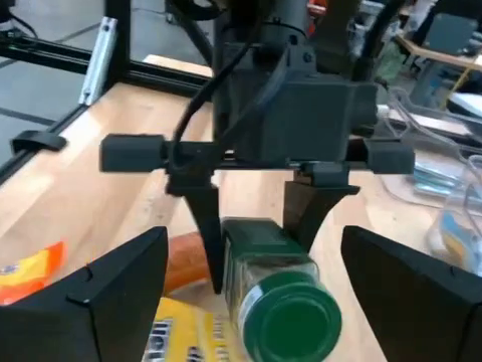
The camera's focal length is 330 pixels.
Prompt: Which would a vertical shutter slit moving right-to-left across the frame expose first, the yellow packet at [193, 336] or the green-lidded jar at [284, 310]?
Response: the green-lidded jar

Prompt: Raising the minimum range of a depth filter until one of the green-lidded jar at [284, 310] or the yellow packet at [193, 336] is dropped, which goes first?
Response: the green-lidded jar

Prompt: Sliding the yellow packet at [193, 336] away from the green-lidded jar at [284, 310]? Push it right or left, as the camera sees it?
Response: left

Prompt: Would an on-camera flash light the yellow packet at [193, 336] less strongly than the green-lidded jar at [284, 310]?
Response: yes

